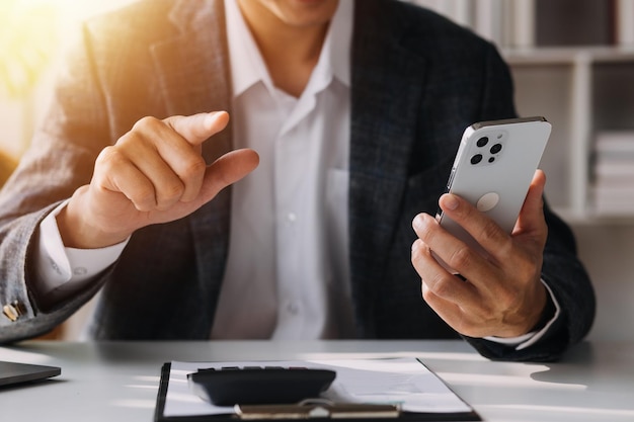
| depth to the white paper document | 892 mm. |
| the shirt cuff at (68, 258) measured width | 71 mm. |
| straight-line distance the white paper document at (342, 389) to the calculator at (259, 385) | 82 mm. |
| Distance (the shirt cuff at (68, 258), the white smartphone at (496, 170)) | 391 mm. |
